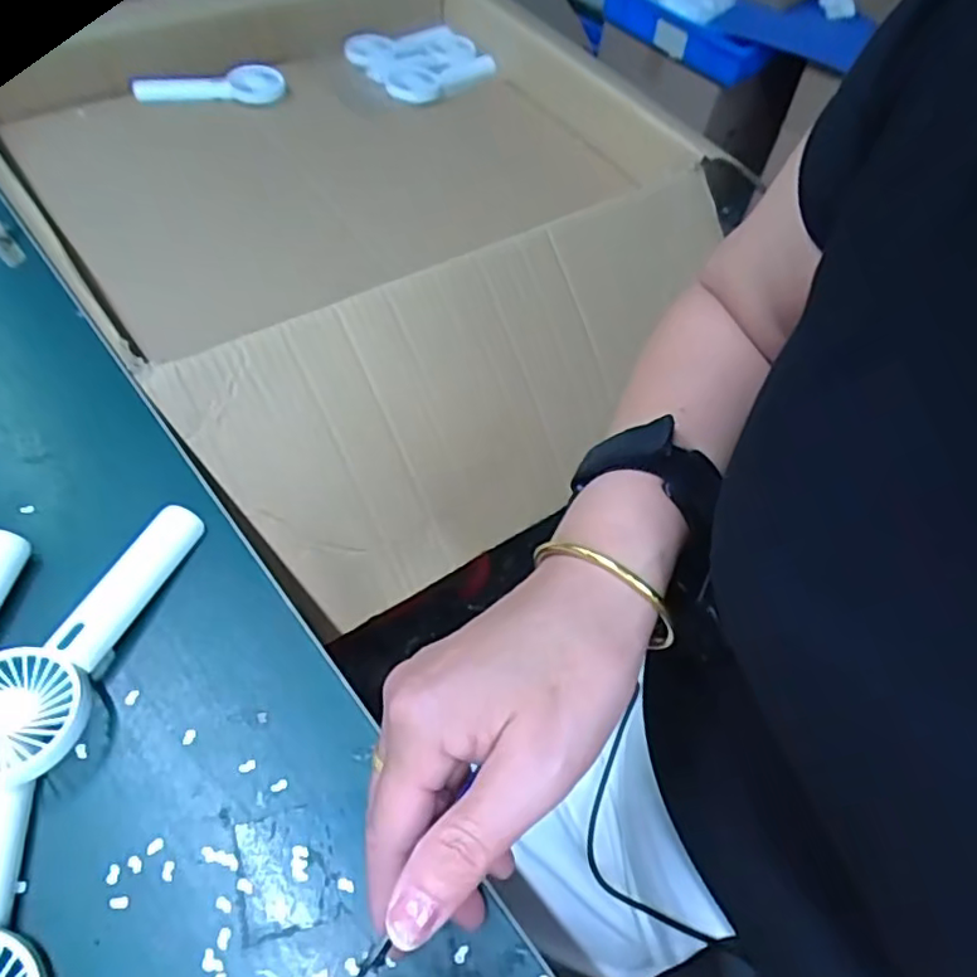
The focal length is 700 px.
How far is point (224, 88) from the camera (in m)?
0.663
